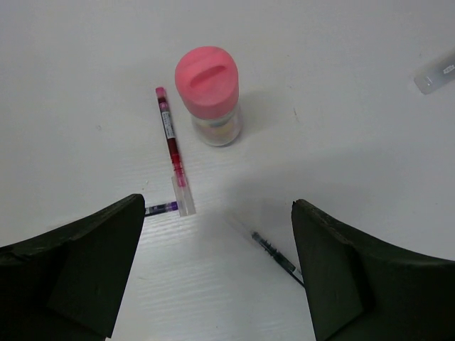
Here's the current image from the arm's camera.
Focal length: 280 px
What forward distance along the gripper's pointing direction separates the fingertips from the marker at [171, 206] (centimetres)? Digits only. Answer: 7.5
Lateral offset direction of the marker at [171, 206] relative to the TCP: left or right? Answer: left
